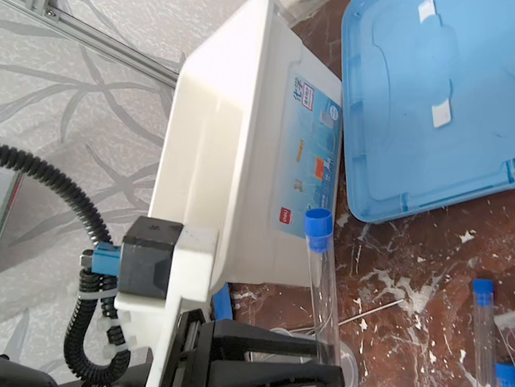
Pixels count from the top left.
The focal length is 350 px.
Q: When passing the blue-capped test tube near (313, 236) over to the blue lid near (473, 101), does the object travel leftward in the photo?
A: no
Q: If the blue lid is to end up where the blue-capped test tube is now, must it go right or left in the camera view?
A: left
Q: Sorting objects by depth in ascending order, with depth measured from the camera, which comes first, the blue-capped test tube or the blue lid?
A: the blue-capped test tube
